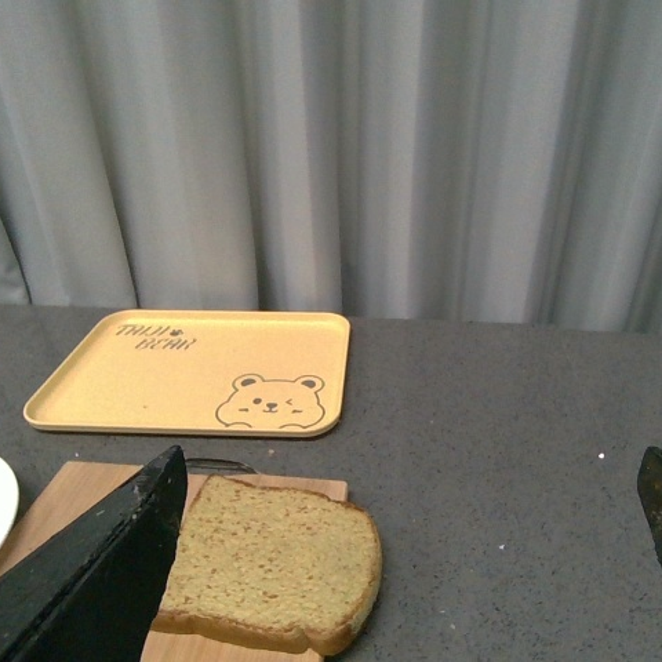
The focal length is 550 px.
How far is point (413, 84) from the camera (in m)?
0.587
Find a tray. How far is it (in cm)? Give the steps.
Pixel: (225, 373)
Edge pixels: (56, 369), (343, 376)
Span in pixels = √((343 - 56)² + (376 - 369)²) = 287 px
Actual span ≈ 31.6 cm
Distance = focal length × actual span / span in pixels = 550 × 31.6 / 287 = 60.6 cm
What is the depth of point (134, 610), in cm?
8.1
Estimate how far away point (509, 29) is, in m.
0.564
